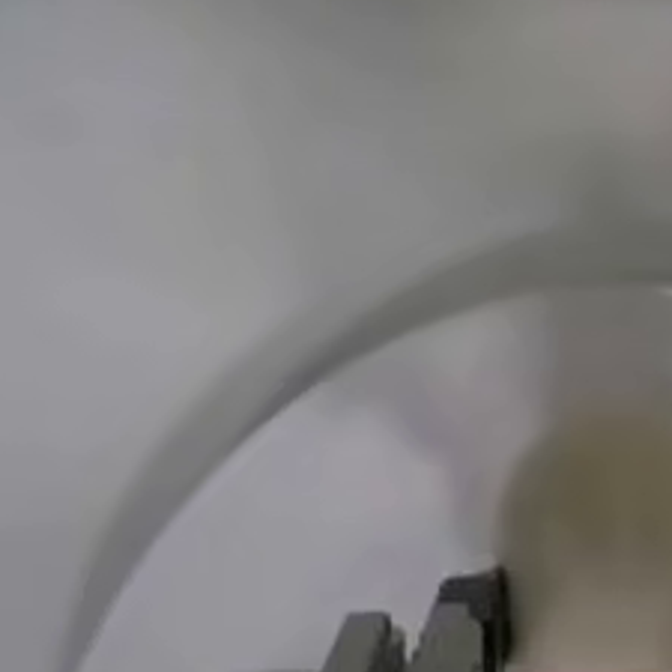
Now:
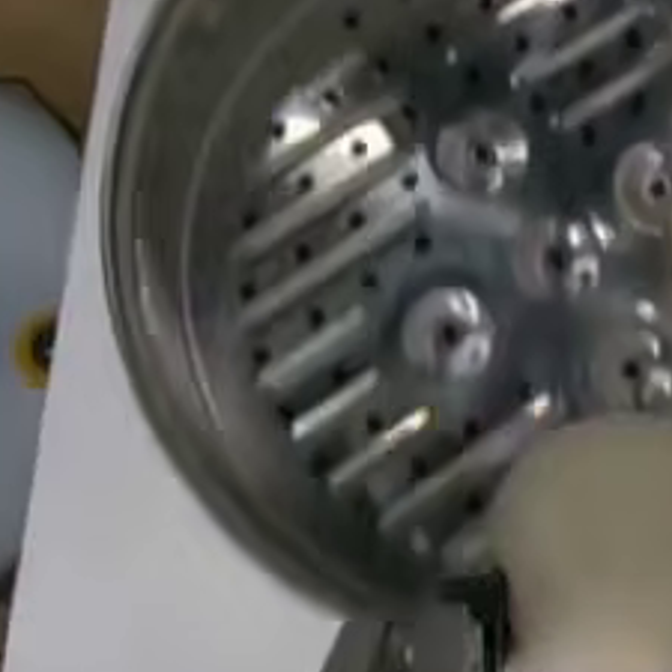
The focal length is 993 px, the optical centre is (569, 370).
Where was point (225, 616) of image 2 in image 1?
[164, 67]
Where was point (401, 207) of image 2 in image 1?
out of view
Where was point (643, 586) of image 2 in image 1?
moved
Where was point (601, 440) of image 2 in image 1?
moved
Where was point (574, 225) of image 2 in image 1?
out of view
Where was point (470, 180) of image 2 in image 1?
out of view
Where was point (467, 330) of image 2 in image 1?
out of view
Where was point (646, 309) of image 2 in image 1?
out of view
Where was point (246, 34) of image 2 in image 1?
out of view
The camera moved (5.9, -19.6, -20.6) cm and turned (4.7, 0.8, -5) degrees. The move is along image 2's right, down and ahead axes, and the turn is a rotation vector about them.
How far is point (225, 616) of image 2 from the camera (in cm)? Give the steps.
Match in image 1: (164, 67)
Lens distortion: small
Without the rotation = (164, 67) rotated by (-4.7, -0.8, 5) degrees = (181, 119)
Disparity in y = 119 - 616 = -497 px
Pixels from centre = 119 - 370 = -251 px
Depth = (focal length * move down - pixels from centre * move ahead) / disparity = (993 * (-19.6) - (-251) * (-20.6)) / (-497) = (-19462.8 - 5170.6) / (-497) = -24633.4 / (-497) = 49.6 cm
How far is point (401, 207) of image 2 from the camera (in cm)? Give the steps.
Match in image 1: out of view, so can't triangulate
Estimated depth ≈ 38.4 cm
